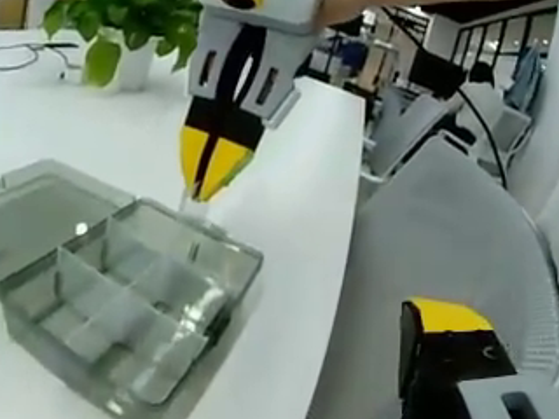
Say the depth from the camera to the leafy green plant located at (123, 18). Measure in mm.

Around 551 millimetres

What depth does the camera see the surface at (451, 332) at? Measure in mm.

Around 94 millimetres

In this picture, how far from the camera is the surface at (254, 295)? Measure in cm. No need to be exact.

Around 31 centimetres

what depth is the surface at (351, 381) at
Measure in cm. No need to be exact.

Around 25 centimetres

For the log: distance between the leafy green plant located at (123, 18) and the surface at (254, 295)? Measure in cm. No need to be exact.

Around 54 centimetres

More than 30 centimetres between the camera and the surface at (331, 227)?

Yep

